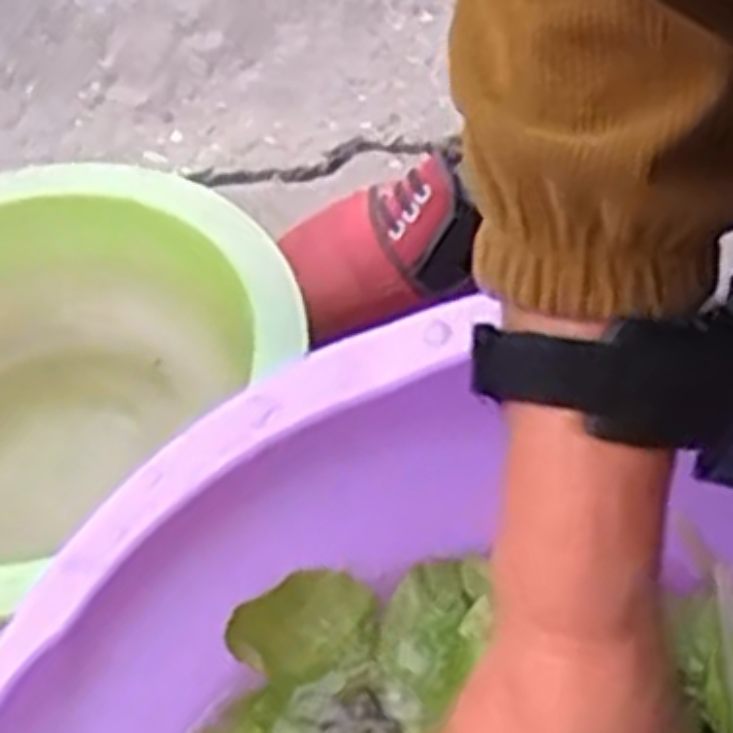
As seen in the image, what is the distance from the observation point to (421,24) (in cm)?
88.2

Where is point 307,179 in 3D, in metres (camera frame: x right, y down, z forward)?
(-0.036, -0.112, 0.786)

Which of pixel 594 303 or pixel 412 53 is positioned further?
pixel 412 53

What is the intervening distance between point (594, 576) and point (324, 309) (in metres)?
0.30

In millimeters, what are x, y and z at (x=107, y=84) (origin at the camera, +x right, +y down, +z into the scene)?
(-179, -194, 894)

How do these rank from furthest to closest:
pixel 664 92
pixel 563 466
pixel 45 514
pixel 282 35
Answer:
pixel 282 35 > pixel 45 514 > pixel 563 466 > pixel 664 92

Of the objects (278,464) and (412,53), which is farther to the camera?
(412,53)

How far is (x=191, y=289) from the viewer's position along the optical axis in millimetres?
714

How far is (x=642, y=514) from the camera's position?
1.235ft

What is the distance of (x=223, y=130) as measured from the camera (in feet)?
2.75

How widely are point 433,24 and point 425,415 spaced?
471 mm

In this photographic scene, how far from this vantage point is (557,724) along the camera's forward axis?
1.275 feet

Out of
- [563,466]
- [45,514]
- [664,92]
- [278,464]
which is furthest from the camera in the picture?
[45,514]

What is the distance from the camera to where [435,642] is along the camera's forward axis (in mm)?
517

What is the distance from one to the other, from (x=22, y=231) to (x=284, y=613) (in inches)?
11.70

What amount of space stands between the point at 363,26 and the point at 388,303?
0.31m

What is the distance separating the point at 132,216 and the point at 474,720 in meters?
0.40

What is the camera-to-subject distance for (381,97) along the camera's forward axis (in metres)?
0.84

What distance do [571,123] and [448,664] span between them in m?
0.24

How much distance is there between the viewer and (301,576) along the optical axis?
0.51 m

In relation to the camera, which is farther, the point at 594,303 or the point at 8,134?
the point at 8,134

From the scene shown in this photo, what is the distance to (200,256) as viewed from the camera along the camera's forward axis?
2.358 ft

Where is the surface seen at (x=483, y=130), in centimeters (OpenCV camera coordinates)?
(3.3, -6.7, 37.4)
